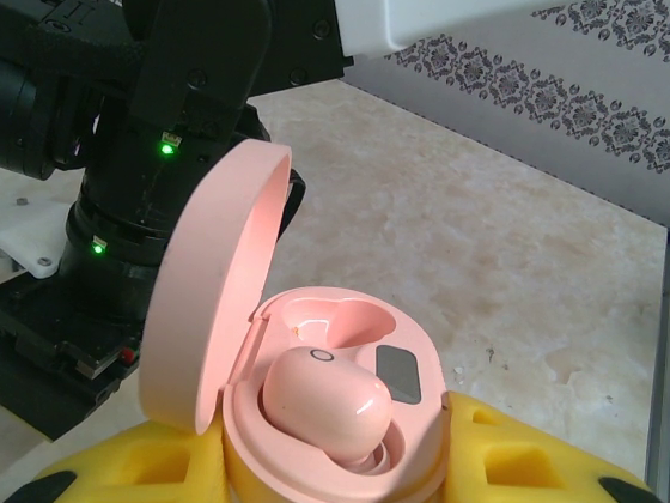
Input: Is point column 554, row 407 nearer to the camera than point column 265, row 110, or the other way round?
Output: point column 554, row 407
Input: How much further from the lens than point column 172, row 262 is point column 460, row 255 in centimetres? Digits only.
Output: 42.1
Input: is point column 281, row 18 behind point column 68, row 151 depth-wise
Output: No
